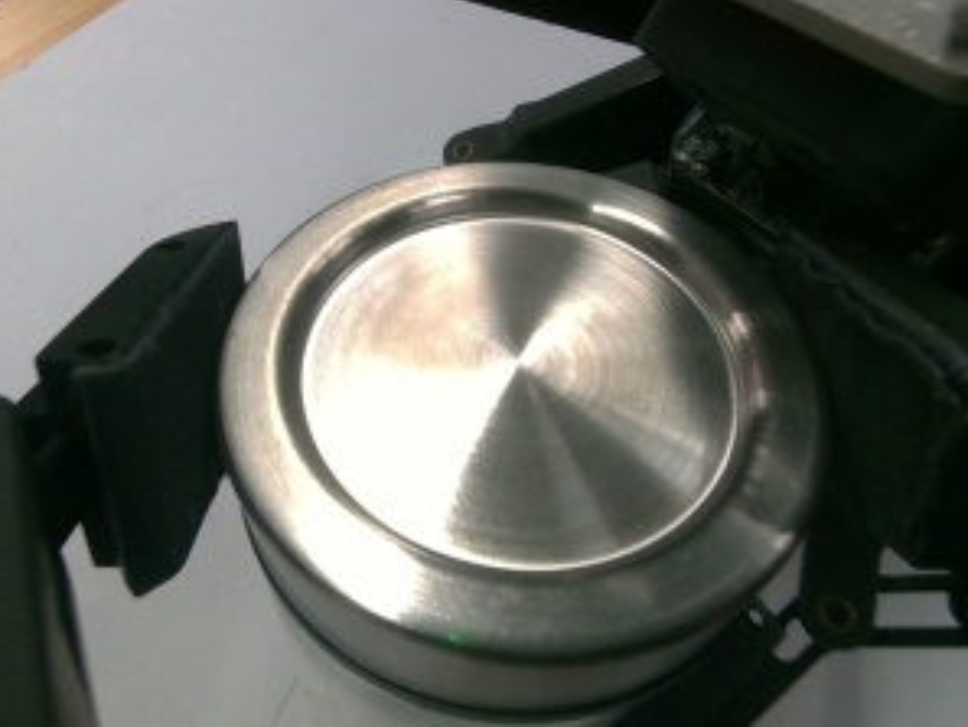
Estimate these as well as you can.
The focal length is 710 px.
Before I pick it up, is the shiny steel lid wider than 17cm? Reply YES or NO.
NO.
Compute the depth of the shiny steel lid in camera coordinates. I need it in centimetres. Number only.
8.5
